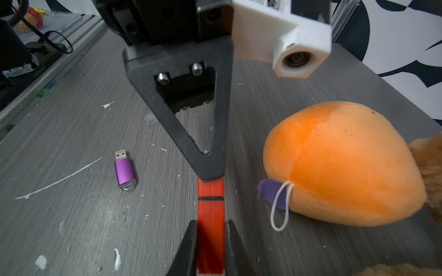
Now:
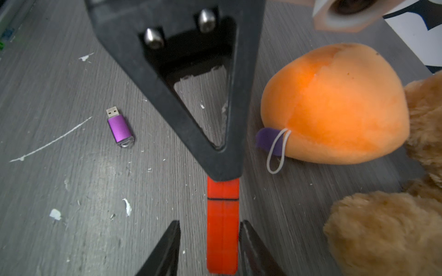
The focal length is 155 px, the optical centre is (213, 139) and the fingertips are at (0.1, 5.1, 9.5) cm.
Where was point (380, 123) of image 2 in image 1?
[389, 183]
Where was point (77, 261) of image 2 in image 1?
out of view
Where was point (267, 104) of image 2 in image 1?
[269, 155]
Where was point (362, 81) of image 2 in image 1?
[361, 138]
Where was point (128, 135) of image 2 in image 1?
[131, 178]
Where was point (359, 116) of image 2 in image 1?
[364, 174]
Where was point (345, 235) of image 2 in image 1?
out of view
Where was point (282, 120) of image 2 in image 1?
[284, 172]
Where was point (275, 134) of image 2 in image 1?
[278, 186]
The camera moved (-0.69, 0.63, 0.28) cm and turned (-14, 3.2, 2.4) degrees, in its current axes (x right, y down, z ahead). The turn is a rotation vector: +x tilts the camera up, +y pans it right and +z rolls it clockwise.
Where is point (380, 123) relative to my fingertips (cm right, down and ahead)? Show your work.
In image 1: (389, 183)
Lens distortion: small
With the camera's turn undone = (389, 183) rotated by (14, -3.2, -2.4) degrees = (366, 136)
Shift in x = 366 - 380 = -14 px
Pixels from centre = 366 - 213 = 153 px
Depth = (focal length × move right - pixels from centre × move ahead) / shift = (155 × (-0.69) - 153 × 0.28) / (-14) = (-106.95 - 42.84) / (-14) = -149.79 / (-14) = 10.7 cm
Right of the camera = (x - centre x) × depth / focal length = (380 - 213) × 10.7 / 155 = 11.5 cm
Down from the camera = (y - centre y) × depth / focal length = (123 - 139) × 10.7 / 155 = -1.1 cm
From the fingertips = (right, down, depth) - fingertips = (11.5, -1.1, 10.7) - (0.1, 5.1, 9.5) = (11.4, -6.2, 1.2) cm
Between the fingers? no
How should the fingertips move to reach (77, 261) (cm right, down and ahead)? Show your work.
In image 1: out of view, so can't triangulate
Depth by eye ≈ 12.6 cm
Right of the camera ≈ -11.1 cm
Down from the camera ≈ 9.4 cm
From the fingertips = (right, down, depth) - fingertips = (-11.1, 9.4, 12.6) - (0.1, 5.1, 9.5) = (-11.2, 4.3, 3.1) cm
Between the fingers? no
